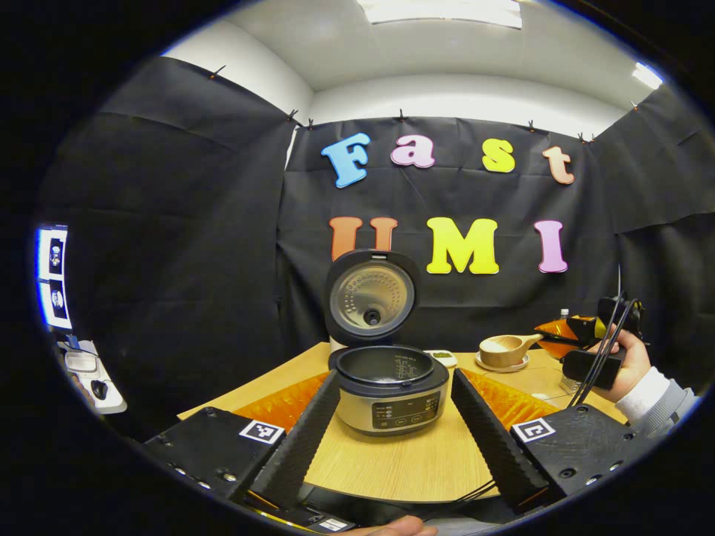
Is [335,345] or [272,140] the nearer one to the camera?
[335,345]

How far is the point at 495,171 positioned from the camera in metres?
0.95

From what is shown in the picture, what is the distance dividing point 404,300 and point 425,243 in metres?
0.53

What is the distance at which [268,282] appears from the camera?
1.06 meters

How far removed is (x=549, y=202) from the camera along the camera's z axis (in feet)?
2.75

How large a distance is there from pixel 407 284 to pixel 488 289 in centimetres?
59.2

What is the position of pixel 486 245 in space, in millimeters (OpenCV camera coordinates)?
(579, -120, 956)

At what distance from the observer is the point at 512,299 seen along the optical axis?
2.880 ft

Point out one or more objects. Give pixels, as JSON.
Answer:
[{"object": "small plate", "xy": [518, 366]}]

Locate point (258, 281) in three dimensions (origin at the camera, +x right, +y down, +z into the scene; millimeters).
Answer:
(-453, 69, 1017)

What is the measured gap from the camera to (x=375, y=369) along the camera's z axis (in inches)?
20.06

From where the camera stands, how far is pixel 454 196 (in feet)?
3.31

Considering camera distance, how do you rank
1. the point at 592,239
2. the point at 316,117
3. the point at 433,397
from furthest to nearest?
the point at 316,117
the point at 592,239
the point at 433,397

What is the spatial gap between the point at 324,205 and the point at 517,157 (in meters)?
1.05

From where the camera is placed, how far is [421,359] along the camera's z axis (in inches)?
18.55

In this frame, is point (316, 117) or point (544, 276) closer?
point (544, 276)

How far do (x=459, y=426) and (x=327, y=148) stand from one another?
1.43 metres

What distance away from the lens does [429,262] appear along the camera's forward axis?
3.300ft
